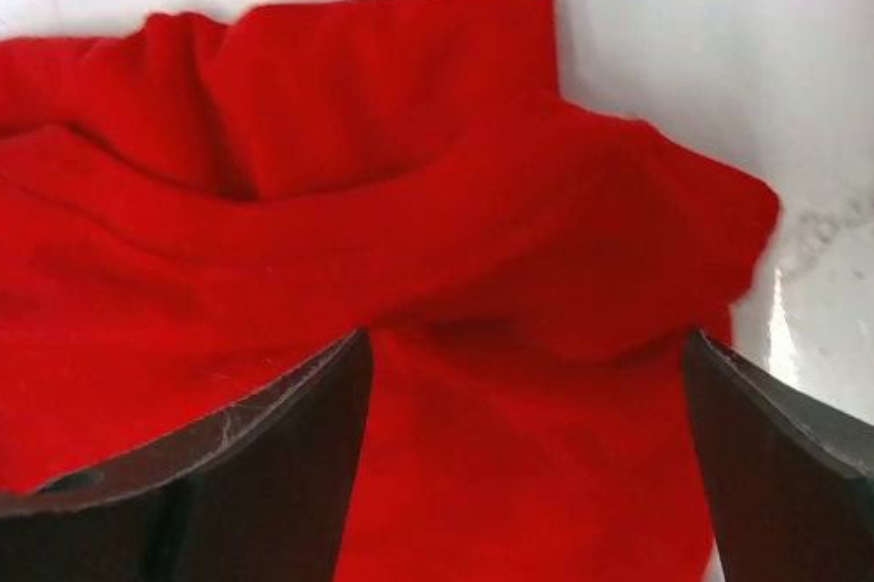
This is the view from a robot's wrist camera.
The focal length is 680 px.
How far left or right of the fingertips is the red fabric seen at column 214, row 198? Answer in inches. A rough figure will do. The left/right displacement of the red fabric seen at column 214, row 198 relative to the tool tip is 3 inches left.
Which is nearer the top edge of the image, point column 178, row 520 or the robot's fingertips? The robot's fingertips are nearer the top of the image than point column 178, row 520.
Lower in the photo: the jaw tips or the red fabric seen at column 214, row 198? The jaw tips are lower in the photo.
